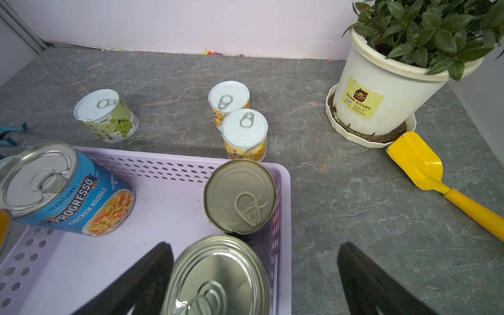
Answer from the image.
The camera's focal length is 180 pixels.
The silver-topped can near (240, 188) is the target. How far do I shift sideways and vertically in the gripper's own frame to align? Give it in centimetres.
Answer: It's 1.4 cm left and 2.3 cm down in the gripper's frame.
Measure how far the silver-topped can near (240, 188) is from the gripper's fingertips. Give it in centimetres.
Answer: Something like 8.9 cm.
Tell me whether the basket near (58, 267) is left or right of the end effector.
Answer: My answer: left.
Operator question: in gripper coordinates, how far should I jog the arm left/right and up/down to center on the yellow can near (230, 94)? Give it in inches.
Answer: To center the yellow can near (230, 94) on the tool axis, the gripper moves 1.8 in left and 1.3 in up.
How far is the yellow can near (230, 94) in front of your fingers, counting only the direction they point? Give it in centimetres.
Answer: 26.9 cm ahead.
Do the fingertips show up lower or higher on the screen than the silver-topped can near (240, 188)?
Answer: The fingertips are lower in the photo.
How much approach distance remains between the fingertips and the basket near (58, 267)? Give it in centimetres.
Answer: The basket near (58, 267): 8.7 cm.
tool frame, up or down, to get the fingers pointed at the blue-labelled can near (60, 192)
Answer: It's down.
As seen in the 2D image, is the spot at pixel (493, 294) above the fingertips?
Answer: No.
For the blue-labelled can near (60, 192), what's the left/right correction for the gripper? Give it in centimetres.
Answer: Probably 20.2 cm left.
